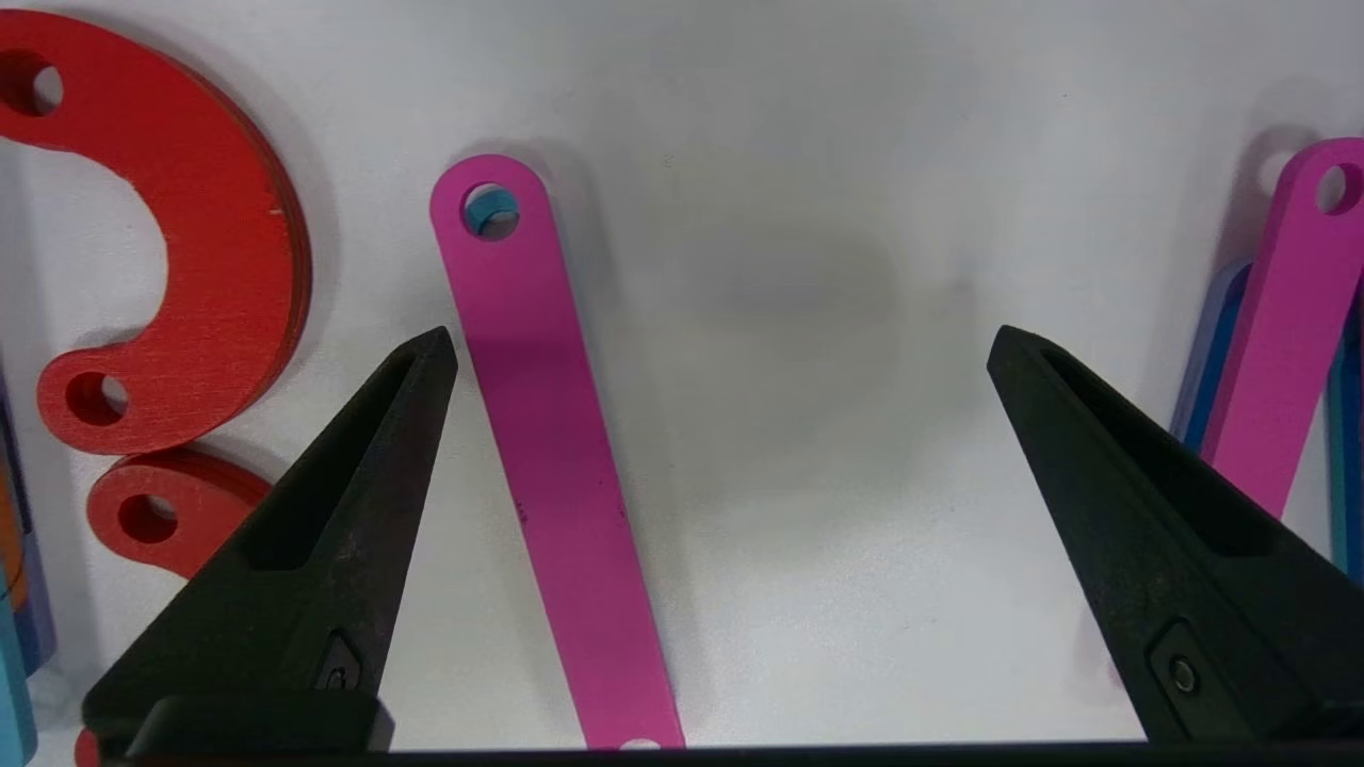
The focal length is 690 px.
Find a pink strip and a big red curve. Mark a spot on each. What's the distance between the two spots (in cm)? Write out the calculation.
Pink strip: at (549, 426), depth ≈ 12.7 cm
Big red curve: at (229, 245), depth ≈ 11.4 cm
Difference in the image plane ≈ 6.0 cm
Depth difference = 12.7 - 11.4 = 1.3 cm
Distance = √(difference in the image plane² + depth difference²) = √(6.0² + 1.3²) = 6.1 cm
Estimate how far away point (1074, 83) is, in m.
0.131
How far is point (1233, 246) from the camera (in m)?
0.143
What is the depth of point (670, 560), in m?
0.145
